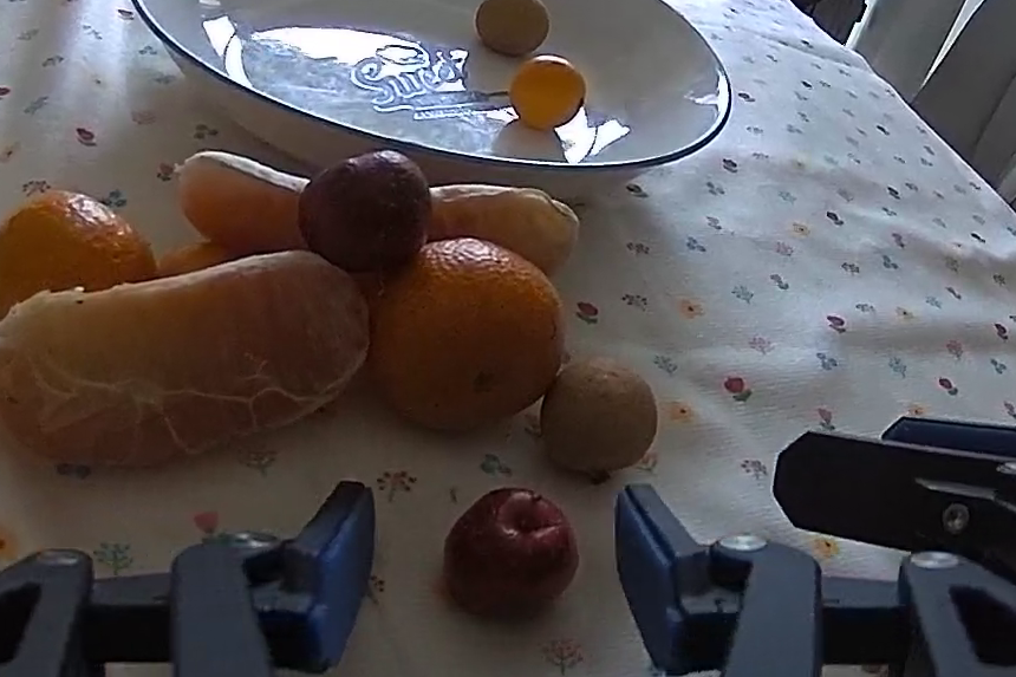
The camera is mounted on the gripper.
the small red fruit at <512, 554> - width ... 2.5 cm
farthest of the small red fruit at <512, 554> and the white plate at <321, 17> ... the white plate
